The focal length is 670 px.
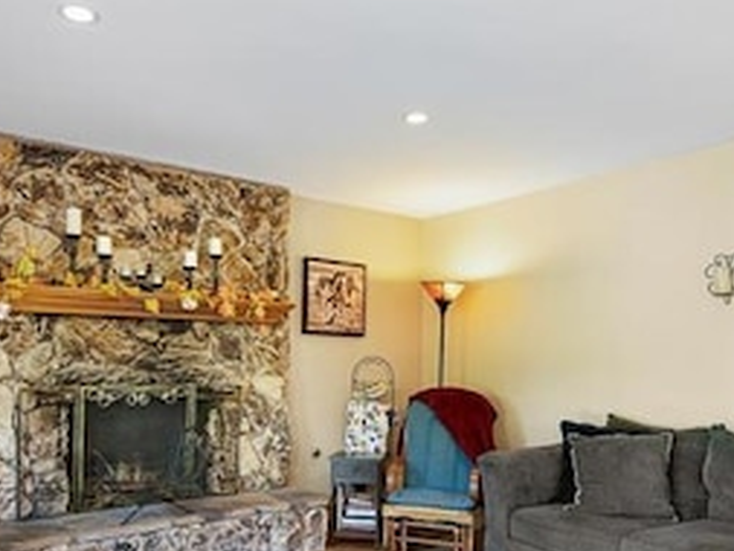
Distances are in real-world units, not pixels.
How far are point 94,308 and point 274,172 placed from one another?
4.50ft

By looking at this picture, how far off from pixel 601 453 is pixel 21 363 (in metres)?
3.10

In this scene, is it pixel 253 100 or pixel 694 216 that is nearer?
pixel 253 100

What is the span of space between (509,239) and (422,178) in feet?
2.74

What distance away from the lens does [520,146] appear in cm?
375

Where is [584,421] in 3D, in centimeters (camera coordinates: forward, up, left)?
(411, -93, -131)

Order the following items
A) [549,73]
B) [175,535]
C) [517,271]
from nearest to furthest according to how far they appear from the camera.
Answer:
1. [549,73]
2. [175,535]
3. [517,271]

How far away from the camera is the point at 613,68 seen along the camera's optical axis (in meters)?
2.83

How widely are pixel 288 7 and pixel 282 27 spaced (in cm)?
14

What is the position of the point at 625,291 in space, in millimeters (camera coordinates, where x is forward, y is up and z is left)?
(4053, -133, -1492)

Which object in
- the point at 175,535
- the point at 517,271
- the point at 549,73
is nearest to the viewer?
the point at 549,73

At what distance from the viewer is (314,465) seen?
4651 mm

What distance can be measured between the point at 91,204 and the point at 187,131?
76 cm

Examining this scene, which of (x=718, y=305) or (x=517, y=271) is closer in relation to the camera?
(x=718, y=305)

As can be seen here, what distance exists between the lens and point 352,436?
4.48 metres

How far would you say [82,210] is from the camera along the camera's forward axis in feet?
12.2

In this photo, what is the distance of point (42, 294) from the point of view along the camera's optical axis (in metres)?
3.46

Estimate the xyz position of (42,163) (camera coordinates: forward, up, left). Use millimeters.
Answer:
(3619, 578, 1781)

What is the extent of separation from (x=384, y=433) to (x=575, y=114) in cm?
231

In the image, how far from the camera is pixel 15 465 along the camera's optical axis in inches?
133

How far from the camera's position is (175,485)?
3860mm

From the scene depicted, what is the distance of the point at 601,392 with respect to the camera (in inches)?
160
